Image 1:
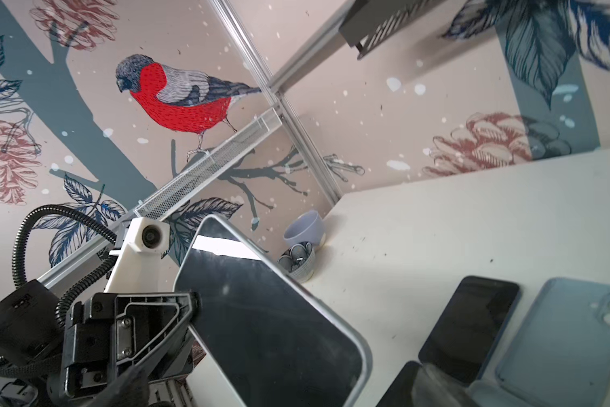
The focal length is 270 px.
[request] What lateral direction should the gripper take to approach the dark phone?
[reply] right
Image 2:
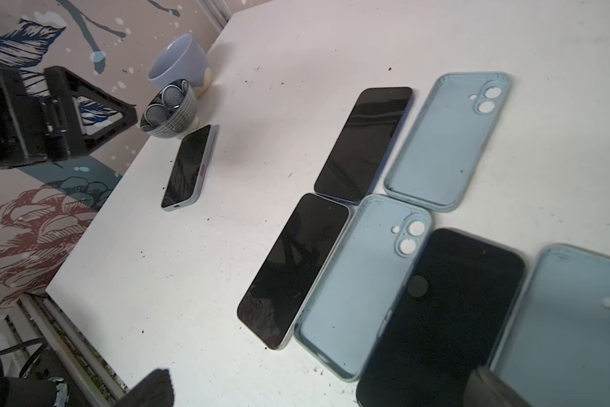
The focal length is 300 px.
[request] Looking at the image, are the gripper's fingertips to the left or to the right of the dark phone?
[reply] left
